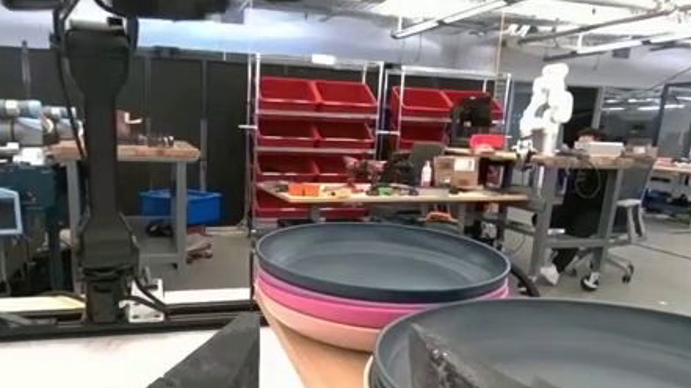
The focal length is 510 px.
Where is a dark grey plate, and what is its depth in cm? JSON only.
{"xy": [381, 263], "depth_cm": 42.8}
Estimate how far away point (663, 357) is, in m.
0.274
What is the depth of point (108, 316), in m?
0.708
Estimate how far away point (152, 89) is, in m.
3.574
